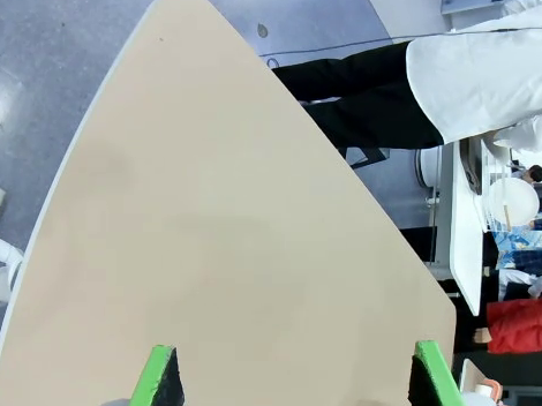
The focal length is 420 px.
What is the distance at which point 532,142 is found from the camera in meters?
1.014

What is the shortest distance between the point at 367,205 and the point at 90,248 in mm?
480

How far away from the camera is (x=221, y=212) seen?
0.393 meters

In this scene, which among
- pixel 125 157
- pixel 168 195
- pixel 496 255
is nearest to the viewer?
pixel 125 157

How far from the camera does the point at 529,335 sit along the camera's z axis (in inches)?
72.90

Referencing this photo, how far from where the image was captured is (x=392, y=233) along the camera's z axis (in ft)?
2.445

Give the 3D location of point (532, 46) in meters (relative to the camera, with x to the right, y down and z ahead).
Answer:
(0.681, -0.431, 0.907)

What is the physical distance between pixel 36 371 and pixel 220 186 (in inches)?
9.18

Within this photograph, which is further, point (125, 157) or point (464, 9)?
point (464, 9)

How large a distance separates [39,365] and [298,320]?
1.010 ft

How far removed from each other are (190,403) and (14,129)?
0.937 metres

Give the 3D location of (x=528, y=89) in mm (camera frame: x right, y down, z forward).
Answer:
(681, -319, 947)

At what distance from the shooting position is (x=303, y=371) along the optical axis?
0.478m

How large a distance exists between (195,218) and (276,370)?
7.76 inches

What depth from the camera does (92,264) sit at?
279 millimetres

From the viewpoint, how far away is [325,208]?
21.80 inches

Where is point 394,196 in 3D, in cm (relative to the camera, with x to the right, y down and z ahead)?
(95.4, -5.7, 314.0)

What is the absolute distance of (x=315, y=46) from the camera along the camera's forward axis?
2.318 metres

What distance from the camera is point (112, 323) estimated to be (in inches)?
11.23

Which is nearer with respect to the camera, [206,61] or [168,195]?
[168,195]

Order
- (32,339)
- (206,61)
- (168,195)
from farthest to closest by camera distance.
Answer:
(206,61), (168,195), (32,339)

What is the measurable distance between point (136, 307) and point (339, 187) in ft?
1.196

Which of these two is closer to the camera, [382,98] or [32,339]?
[32,339]
